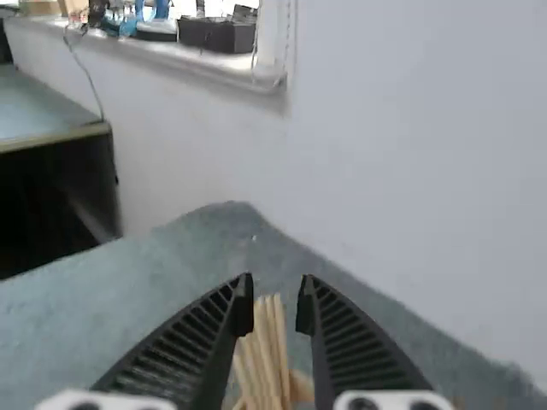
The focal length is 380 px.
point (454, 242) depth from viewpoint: 16.9 inches.
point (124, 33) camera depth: 31.7 inches.
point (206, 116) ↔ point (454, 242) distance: 18.8 inches.
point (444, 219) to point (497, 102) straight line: 5.3 inches.
